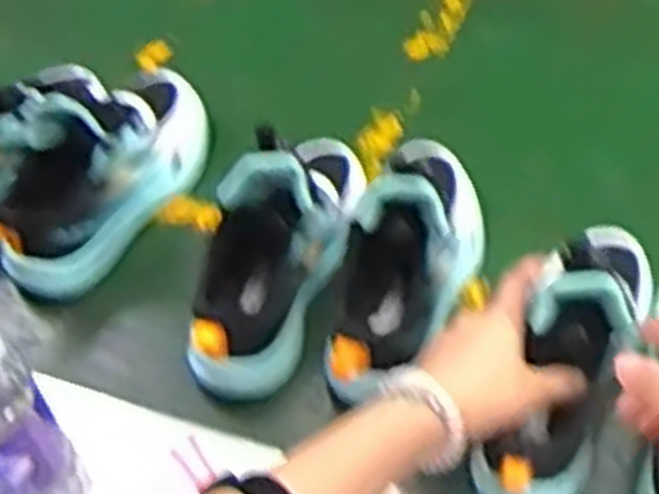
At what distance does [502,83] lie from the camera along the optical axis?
905mm

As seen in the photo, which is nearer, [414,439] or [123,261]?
[414,439]

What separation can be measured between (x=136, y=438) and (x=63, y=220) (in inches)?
6.78

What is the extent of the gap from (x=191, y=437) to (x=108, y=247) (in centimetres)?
17.6

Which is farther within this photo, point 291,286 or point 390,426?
point 291,286

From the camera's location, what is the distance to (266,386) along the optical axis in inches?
27.63

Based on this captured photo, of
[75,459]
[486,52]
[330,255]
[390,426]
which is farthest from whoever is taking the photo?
[486,52]

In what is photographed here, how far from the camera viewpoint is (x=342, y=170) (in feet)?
2.56

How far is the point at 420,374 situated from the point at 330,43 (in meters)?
0.42

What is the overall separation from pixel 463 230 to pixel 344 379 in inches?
6.49

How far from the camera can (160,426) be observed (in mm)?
672

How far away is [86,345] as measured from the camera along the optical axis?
2.544 feet

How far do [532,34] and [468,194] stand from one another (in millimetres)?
246

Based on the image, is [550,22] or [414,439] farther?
[550,22]

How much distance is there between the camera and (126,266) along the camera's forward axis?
2.583 feet

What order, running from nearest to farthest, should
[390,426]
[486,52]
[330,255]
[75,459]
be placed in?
[390,426], [75,459], [330,255], [486,52]

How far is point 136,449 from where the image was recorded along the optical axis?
65.8cm

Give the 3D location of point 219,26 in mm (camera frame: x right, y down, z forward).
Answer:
(-100, -201, 947)

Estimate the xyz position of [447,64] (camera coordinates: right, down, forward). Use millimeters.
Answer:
(104, -160, 908)

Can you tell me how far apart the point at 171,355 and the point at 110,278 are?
2.93 inches

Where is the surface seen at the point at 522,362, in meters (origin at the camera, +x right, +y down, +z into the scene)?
(0.114, 0.068, 0.613)

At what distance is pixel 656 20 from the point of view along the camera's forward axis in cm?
93.5

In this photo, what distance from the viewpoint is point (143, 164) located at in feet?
2.56
